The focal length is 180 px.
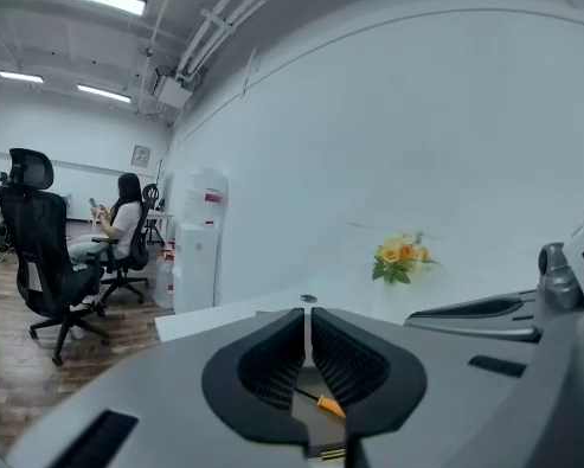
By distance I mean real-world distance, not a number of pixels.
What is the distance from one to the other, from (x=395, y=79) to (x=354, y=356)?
2.986 feet

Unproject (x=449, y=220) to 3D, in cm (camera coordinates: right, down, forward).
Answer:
(47.6, -3.4, 42.7)

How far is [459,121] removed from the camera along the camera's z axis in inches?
14.96

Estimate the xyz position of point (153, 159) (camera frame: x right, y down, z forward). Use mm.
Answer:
(-3926, -2026, 4148)

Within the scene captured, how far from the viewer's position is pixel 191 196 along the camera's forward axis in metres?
1.276

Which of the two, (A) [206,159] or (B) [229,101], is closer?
(B) [229,101]

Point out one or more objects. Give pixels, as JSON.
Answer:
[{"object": "screwdriver", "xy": [323, 402]}]

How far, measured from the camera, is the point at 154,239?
3534 millimetres

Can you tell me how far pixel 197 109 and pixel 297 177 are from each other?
2981 millimetres

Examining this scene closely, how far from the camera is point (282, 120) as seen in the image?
97.8 cm

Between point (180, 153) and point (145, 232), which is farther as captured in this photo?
point (180, 153)

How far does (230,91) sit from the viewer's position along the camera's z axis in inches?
63.30

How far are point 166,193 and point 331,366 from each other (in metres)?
4.774

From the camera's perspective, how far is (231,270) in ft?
4.238

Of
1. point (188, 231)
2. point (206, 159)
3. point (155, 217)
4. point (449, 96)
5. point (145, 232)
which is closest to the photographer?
point (449, 96)

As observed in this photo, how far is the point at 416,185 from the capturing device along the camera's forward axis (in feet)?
1.631

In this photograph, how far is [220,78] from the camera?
1.918 m

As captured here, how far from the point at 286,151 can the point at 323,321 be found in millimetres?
986
